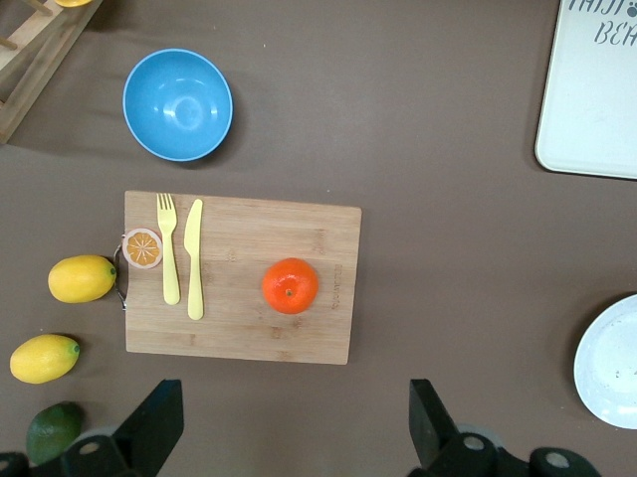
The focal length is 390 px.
Query: closest to cam between the plate at 604,370 and the orange at 291,282?
Result: orange
Query: How wide is the orange at 291,282, so I know how far to open the claw (centimeters)? Number only.
Result: 7.4
Query: How far apart are the plate at 604,370 and the orange at 291,282 in real space, point to point (centimeters)? Number only.
Result: 51.8
